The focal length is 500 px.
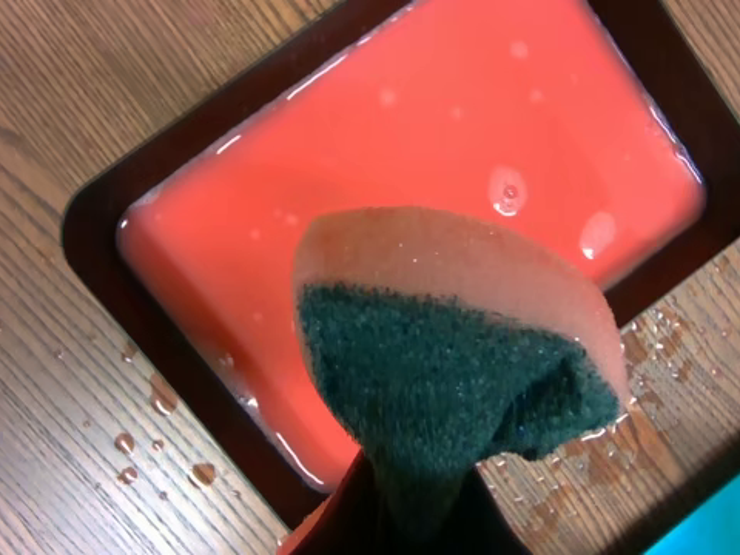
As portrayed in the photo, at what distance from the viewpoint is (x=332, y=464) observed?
0.254 metres

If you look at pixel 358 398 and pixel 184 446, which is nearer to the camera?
pixel 358 398

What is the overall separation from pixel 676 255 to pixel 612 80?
9.4 centimetres

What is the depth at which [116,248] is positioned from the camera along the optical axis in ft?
0.791

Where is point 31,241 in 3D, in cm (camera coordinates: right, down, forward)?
(-16.1, -1.7, 25.2)

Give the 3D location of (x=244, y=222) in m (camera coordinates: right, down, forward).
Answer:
(-0.059, -0.026, 0.246)

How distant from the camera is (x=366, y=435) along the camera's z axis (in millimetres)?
70

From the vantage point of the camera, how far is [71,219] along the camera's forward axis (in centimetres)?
21.2

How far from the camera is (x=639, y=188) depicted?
248mm

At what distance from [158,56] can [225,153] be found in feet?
0.196

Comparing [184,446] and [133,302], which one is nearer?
[133,302]

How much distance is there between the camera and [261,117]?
24.2 cm

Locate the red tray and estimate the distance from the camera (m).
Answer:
[93, 216], 0.222 m

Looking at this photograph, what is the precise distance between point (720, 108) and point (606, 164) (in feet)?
0.177

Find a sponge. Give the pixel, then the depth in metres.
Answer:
(455, 370), 0.070 metres

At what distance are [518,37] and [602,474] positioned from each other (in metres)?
0.234

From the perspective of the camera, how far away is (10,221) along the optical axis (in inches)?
9.90

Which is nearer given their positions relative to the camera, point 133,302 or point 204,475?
point 133,302

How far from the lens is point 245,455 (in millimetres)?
226
